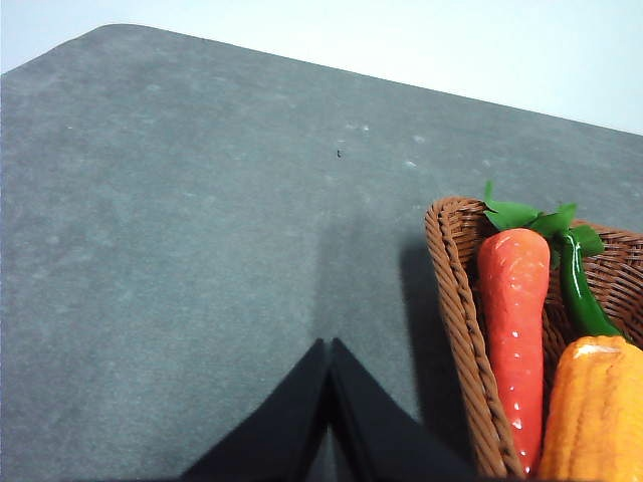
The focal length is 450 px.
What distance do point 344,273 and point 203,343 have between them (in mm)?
113

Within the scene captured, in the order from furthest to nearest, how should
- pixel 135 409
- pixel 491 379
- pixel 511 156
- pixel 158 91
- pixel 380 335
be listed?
pixel 511 156 → pixel 158 91 → pixel 380 335 → pixel 135 409 → pixel 491 379

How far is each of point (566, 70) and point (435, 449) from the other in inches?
30.13

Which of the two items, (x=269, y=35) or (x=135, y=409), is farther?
(x=269, y=35)

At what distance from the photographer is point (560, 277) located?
0.30m

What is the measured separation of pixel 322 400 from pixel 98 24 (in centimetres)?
76.4

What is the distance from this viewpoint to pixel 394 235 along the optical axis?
1.244ft

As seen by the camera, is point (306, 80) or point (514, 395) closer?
point (514, 395)

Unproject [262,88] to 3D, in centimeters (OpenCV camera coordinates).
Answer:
(-9.1, -19.2, 57.8)

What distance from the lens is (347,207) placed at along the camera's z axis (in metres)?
0.40

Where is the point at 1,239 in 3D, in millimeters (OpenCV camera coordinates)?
(-207, -1, 285)

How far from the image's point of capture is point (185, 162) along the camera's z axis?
15.78 inches

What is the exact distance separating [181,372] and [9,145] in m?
0.27

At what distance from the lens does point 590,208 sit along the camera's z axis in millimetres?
495

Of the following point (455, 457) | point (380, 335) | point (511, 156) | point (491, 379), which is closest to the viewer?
point (455, 457)

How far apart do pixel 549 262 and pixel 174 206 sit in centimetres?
26.4

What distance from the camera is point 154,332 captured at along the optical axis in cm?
25.4

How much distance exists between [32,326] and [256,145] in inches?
10.57

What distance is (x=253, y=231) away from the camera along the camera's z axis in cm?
34.5

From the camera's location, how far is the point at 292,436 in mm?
78

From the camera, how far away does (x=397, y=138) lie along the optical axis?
542 mm

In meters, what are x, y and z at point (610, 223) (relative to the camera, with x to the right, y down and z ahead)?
(0.287, -0.018, 0.478)

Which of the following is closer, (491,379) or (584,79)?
(491,379)
